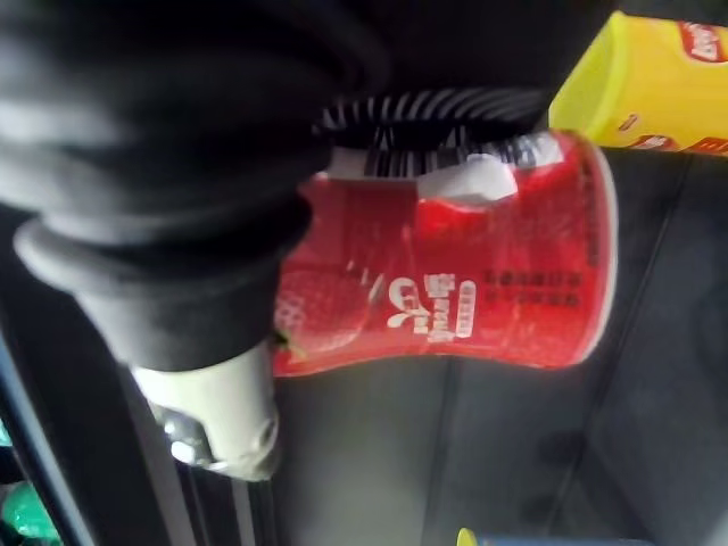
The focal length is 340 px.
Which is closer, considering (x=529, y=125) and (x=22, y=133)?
(x=22, y=133)

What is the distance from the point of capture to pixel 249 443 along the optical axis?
7.7 cm

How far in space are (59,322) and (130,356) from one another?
0.12 metres

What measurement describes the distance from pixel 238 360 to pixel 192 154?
0.124ft

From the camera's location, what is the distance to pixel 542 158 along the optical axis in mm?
83

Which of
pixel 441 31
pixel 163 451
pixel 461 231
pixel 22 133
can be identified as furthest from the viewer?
pixel 163 451

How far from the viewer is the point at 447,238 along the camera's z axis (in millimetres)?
83

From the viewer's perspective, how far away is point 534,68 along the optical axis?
2.79 inches

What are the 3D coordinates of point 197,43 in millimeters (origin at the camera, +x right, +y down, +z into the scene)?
(-18, -28, 39)

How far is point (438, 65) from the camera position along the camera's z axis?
7.0cm

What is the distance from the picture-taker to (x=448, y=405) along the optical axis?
49.5 centimetres

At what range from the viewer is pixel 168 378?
0.06 m

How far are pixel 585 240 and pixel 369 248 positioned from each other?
0.05m

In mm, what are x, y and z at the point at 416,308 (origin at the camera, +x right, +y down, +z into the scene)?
(15, 5, 85)

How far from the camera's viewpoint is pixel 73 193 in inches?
1.71

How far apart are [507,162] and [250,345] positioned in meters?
0.07

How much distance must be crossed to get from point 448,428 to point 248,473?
0.49 meters

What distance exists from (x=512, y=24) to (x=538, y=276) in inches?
2.05

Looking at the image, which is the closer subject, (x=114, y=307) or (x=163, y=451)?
(x=114, y=307)

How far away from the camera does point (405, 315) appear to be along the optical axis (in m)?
0.09

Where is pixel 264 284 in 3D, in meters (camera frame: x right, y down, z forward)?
(-0.016, 0.000, 0.061)

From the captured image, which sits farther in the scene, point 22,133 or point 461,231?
point 461,231

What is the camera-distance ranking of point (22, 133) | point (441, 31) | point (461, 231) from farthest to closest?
1. point (461, 231)
2. point (441, 31)
3. point (22, 133)
